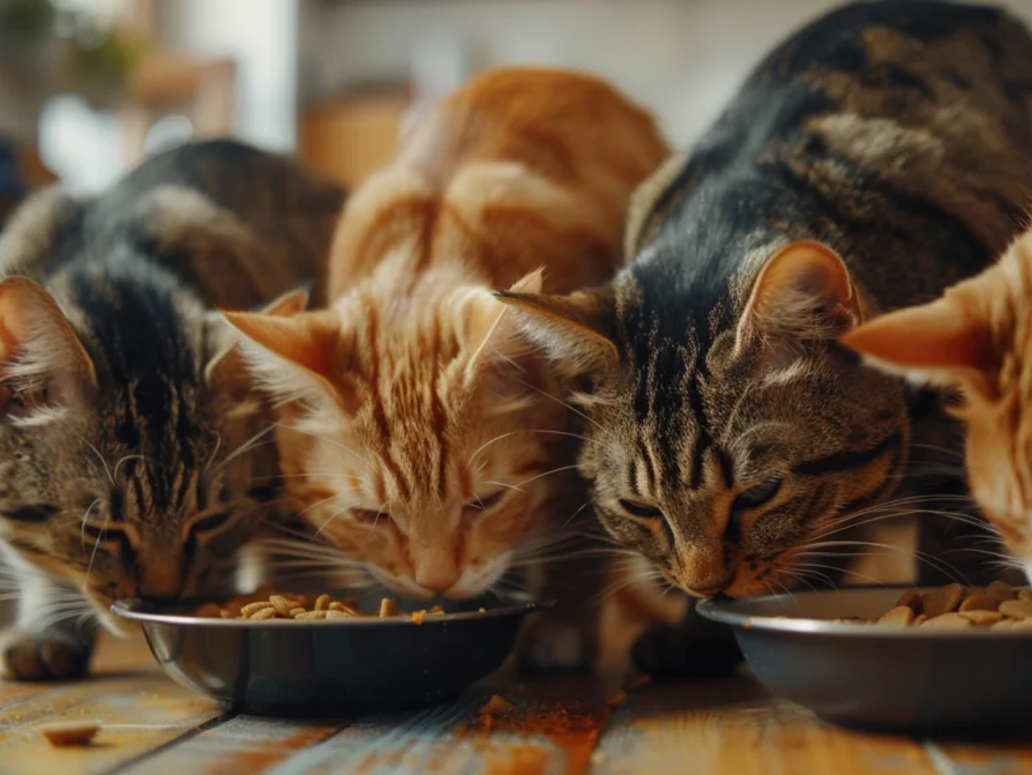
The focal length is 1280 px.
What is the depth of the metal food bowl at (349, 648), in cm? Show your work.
Endpoints: (116, 615), (535, 607)
True size ≈ 12.3 cm
Size in the image = √((535 - 116)² + (615 - 607)²) = 419 px
Depth = focal length · true size / size in the image = 1280 · 12.3 / 419 = 37.6 cm
